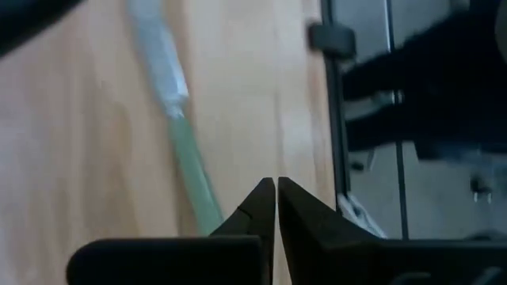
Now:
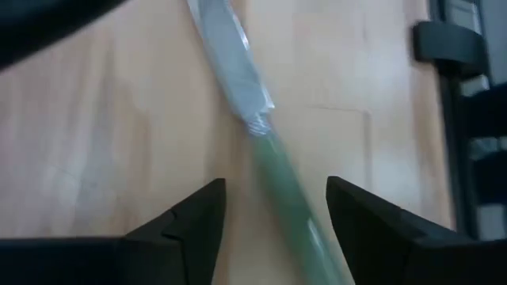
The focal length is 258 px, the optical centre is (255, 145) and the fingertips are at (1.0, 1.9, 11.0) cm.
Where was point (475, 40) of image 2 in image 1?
[349, 34]
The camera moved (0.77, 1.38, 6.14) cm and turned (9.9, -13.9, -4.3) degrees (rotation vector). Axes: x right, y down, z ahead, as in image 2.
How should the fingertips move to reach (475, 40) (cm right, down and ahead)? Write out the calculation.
In image 1: (349, 34)
Lens distortion: small
Without the rotation = (349, 34) rotated by (-9.9, 13.9, 4.3) degrees = (428, 83)
Parallax in x = 428 - 475 = -47 px
Pixels from centre = 428 - 255 = 173 px
Depth = (focal length * move right - pixels from centre * move ahead) / parallax = (258 * 0.77 - 173 * 6.14) / (-47) = (198.66 - 1062.22) / (-47) = -863.56 / (-47) = 18.4 cm
Right of the camera ≈ 16.0 cm
Down from the camera ≈ -7.5 cm
From the fingertips = (right, down, depth) - fingertips = (16.0, -7.5, 18.4) - (1.0, 1.9, 11.0) = (15.0, -9.4, 7.4) cm
Between the fingers? no
